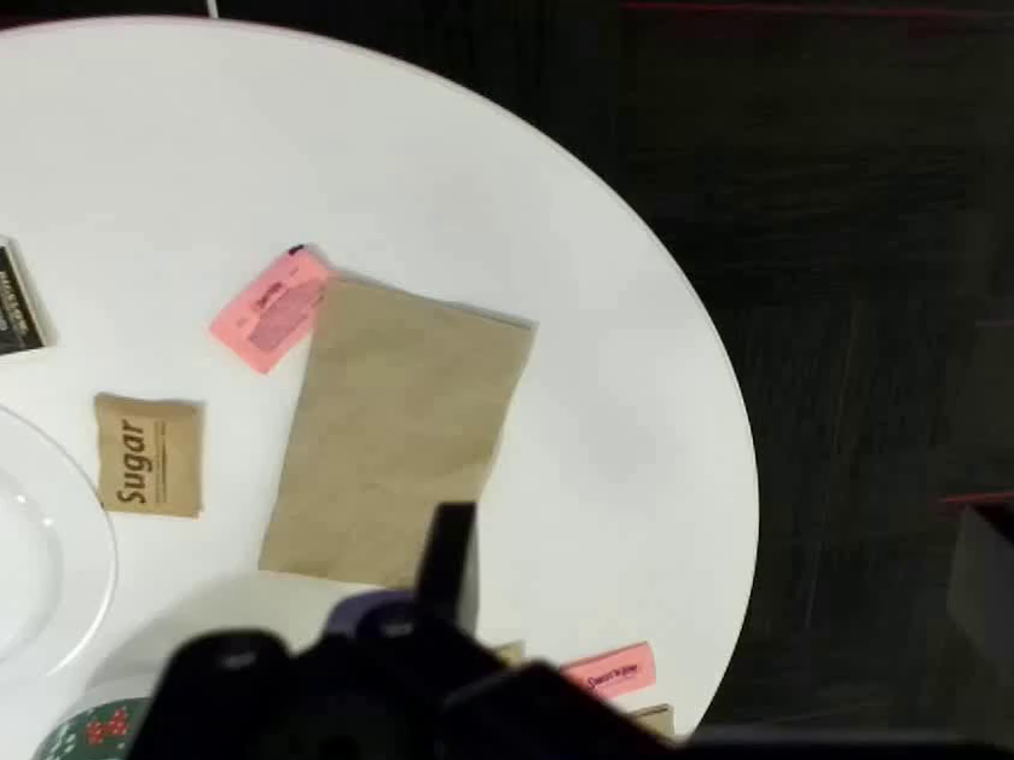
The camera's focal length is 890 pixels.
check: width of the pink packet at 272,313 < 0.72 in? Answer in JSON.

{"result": false}

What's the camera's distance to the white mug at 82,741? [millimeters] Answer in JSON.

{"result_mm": 418}

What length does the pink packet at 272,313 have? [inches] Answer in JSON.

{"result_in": 2.4}

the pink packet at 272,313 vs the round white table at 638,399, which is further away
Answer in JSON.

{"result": "round white table"}

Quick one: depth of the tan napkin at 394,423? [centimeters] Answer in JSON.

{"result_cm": 46.0}

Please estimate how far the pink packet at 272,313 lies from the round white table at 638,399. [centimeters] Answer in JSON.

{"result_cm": 19.8}

